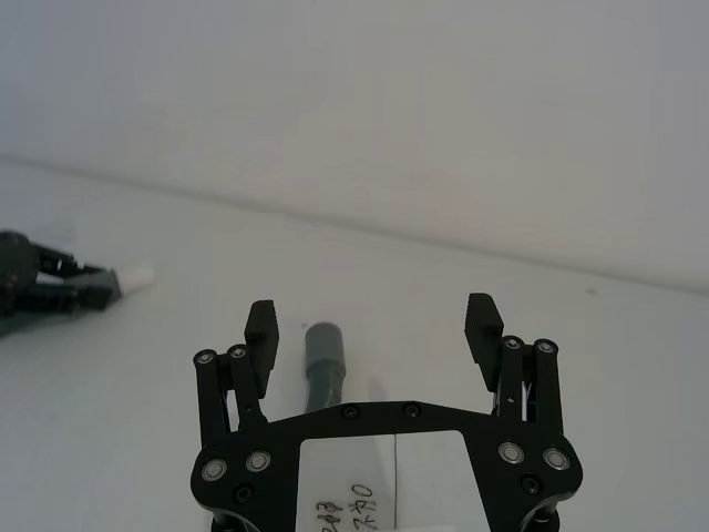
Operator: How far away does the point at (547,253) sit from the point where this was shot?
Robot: 43.7 cm
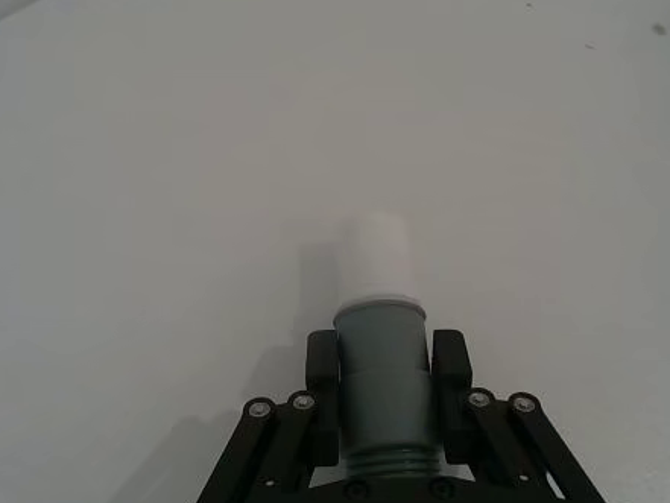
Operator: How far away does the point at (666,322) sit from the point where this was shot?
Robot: 17.9 cm
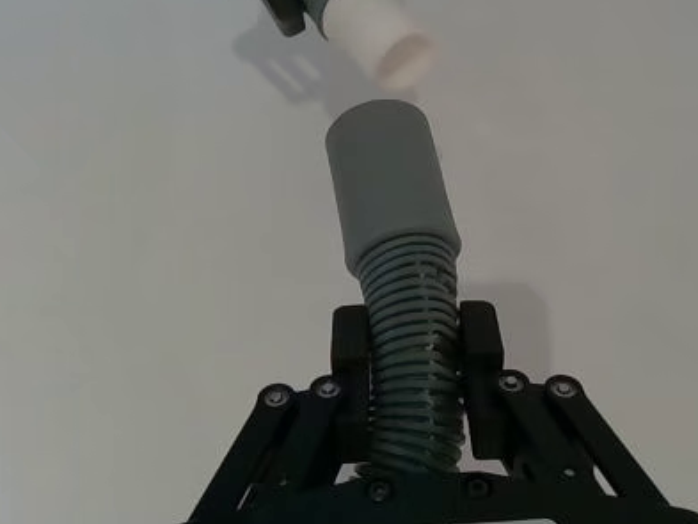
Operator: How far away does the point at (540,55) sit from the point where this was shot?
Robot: 40.4 cm
